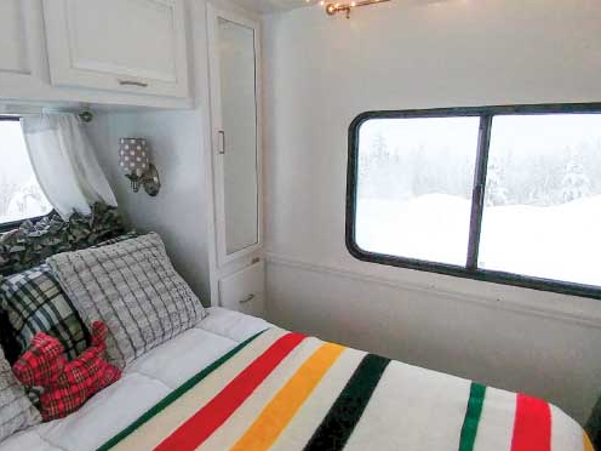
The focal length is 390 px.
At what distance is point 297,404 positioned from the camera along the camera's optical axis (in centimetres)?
138

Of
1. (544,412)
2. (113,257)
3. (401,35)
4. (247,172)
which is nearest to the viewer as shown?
(544,412)

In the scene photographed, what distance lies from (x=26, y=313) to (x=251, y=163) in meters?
1.46

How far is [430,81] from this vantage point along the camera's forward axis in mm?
2065

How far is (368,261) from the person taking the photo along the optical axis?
94.9 inches

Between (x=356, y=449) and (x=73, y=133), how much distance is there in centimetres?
206

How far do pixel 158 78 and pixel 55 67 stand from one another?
0.49 meters

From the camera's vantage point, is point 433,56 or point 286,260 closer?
point 433,56

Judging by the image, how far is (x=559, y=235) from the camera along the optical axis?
2.02 m

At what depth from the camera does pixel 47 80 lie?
1.38 m

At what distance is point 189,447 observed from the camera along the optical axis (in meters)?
1.17

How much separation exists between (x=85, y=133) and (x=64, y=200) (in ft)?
1.35

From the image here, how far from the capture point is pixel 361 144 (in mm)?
2343

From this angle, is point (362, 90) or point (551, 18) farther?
point (362, 90)

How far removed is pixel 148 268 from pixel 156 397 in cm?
65

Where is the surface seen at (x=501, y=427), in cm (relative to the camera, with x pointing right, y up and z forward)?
(63, -64, 132)

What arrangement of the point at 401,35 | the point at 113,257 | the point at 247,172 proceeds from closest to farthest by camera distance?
1. the point at 113,257
2. the point at 401,35
3. the point at 247,172

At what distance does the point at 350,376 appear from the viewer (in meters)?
1.55

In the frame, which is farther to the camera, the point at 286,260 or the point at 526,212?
the point at 286,260

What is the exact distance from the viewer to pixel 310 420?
132 centimetres

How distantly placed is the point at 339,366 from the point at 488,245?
1097mm

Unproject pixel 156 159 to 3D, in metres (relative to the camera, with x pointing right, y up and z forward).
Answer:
(-0.83, 0.38, 2.19)

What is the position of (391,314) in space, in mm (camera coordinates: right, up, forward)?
(530, -522, 2384)
